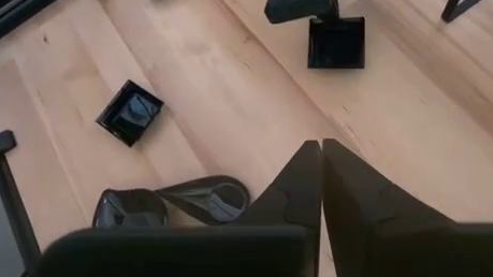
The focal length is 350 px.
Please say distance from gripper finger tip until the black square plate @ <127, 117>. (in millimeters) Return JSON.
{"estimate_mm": 355}
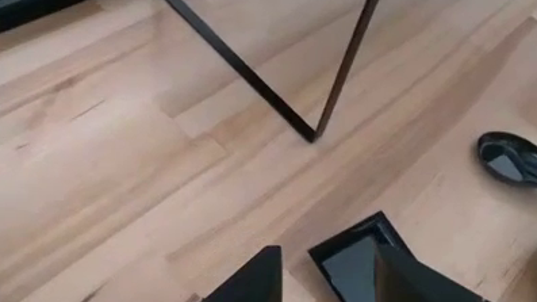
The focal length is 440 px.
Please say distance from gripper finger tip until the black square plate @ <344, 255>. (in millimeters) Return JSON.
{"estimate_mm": 171}
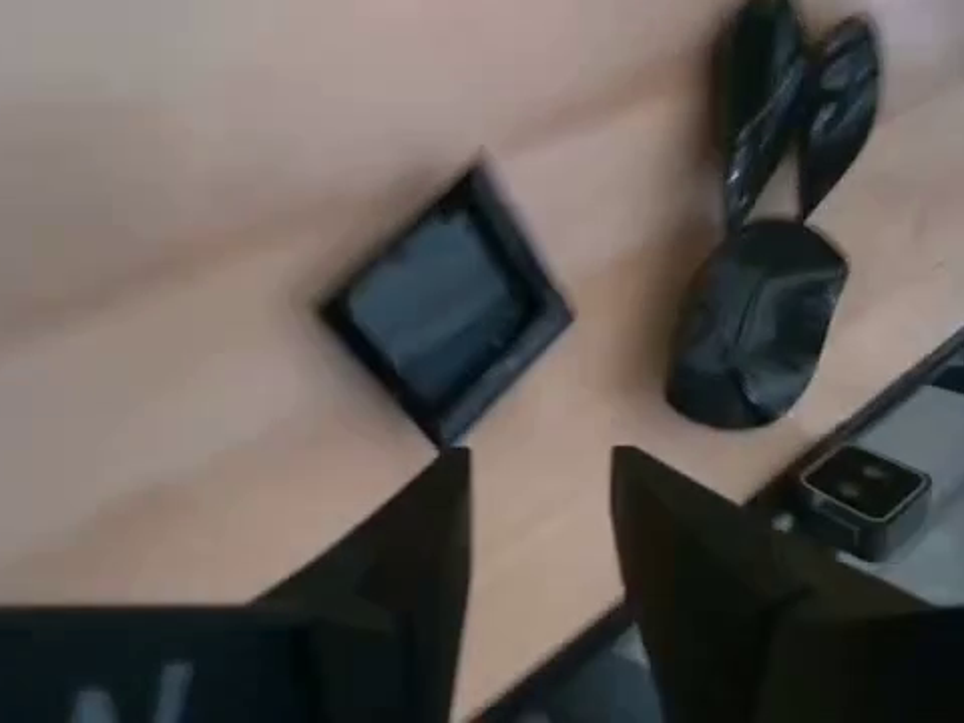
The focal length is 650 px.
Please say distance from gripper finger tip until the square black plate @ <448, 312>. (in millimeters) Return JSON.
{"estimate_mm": 91}
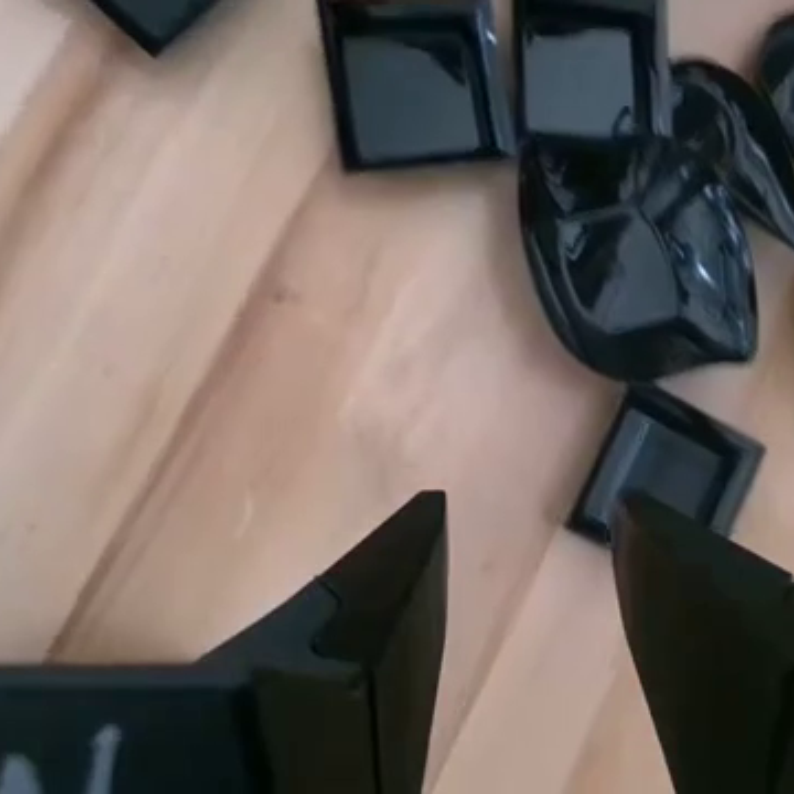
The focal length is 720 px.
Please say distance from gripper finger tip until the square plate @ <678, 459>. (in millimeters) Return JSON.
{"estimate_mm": 175}
